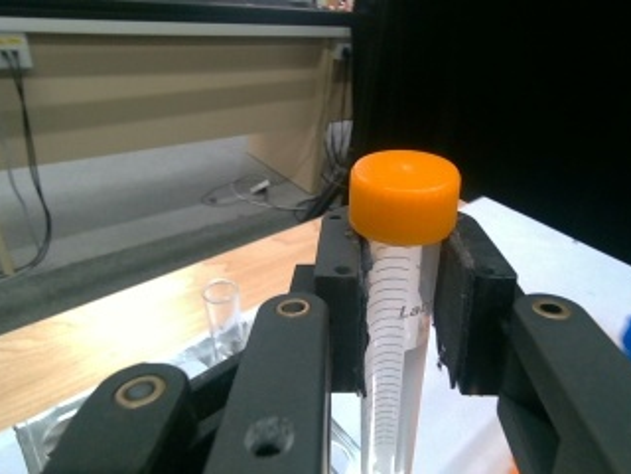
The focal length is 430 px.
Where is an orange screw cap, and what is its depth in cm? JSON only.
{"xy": [403, 198], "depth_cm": 8.6}
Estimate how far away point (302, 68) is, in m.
1.64
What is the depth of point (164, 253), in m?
1.50
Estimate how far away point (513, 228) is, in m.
0.51
